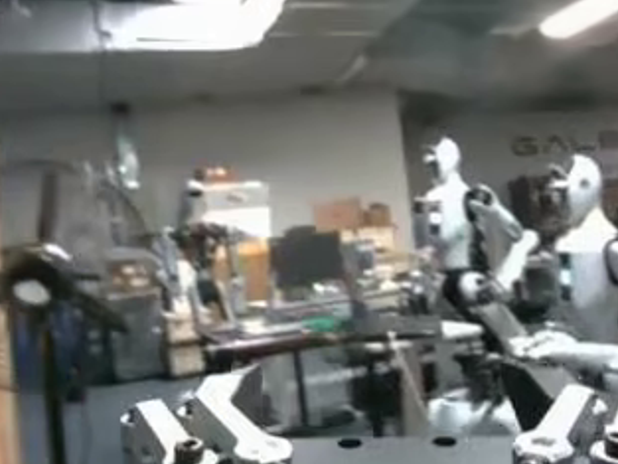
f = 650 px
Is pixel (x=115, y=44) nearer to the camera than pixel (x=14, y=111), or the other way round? Pixel (x=115, y=44)
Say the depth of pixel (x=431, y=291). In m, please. 3.34 m
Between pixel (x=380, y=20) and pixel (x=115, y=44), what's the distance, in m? 2.74 m
